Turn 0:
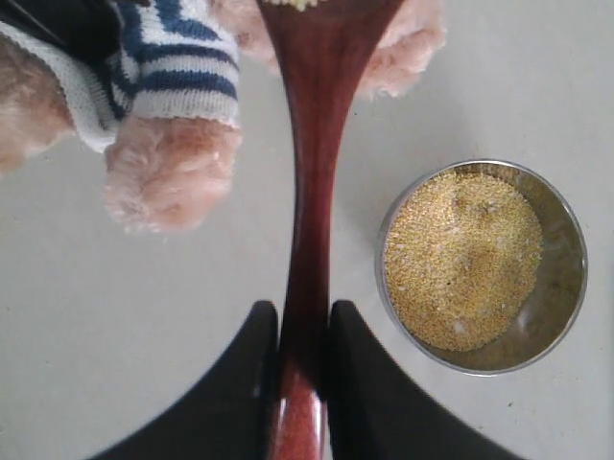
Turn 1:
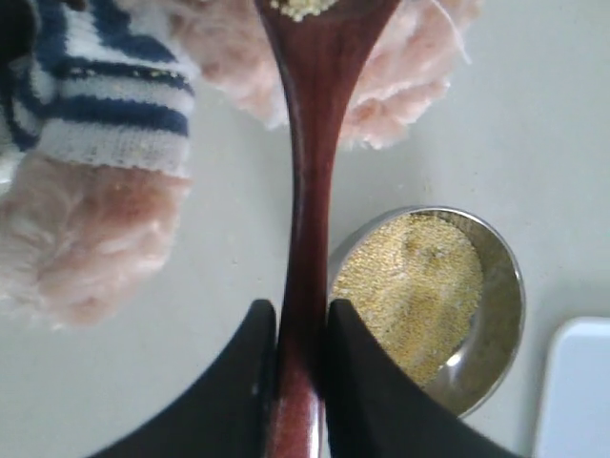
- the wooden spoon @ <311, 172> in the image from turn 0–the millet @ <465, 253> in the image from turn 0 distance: 25.0 centimeters.
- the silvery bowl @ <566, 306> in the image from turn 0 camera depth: 31.4 centimeters.
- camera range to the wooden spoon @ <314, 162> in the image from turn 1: 11.0 centimeters.
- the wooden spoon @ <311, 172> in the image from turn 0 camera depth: 11.1 centimeters.
